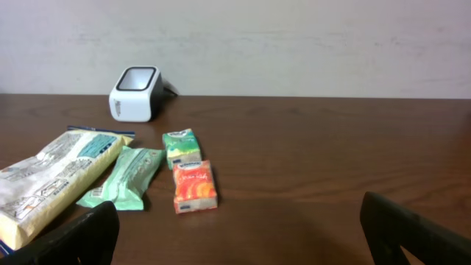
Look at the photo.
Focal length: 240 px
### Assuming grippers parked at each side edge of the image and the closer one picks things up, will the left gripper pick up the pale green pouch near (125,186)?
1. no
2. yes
2.

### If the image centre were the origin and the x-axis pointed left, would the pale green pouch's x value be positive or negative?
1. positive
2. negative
1.

